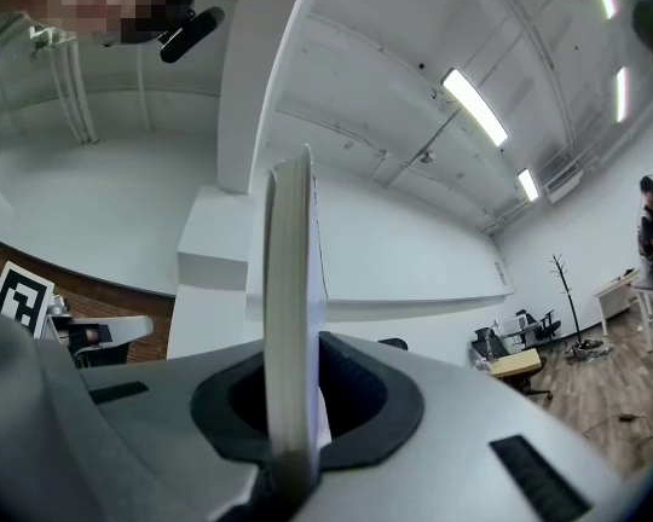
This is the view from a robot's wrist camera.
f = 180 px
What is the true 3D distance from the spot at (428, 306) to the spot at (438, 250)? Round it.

They're about 0.8 m apart.

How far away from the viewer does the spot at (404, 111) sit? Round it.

Maybe 1.6 m.

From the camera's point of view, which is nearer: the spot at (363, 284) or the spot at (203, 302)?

The spot at (203, 302).

